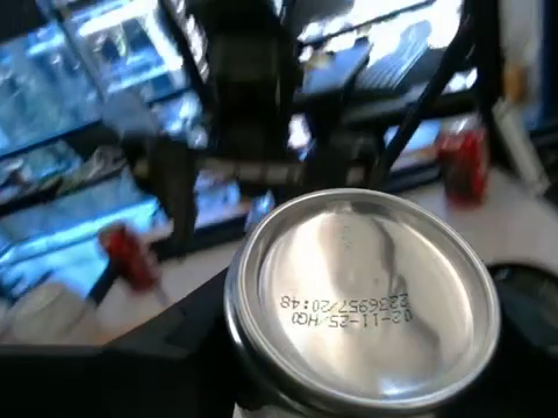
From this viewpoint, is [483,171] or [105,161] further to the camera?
[105,161]

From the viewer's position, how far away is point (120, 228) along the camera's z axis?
0.597m

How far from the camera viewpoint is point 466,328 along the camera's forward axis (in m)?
0.073

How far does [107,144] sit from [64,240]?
4.164 ft

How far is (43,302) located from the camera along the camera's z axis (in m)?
0.359

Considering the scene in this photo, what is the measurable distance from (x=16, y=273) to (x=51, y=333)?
3340mm

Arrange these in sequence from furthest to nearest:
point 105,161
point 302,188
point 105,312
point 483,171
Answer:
point 105,161 → point 105,312 → point 483,171 → point 302,188

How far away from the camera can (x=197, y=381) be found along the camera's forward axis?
0.064m

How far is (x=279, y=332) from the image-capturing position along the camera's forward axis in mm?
69

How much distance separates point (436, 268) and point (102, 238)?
60.0 cm

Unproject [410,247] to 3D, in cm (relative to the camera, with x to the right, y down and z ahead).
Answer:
(3.0, 0.9, 8.3)

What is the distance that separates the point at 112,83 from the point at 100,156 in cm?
91.9

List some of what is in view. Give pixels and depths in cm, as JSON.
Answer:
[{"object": "printed code", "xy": [364, 295], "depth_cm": 7.6}]

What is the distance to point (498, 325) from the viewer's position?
66 mm

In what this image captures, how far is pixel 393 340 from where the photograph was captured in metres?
0.069

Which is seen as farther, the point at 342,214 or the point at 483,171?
the point at 483,171

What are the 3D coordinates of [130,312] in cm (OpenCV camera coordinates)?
(-23.4, 16.5, 60.0)

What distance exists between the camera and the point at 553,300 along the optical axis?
1.190ft
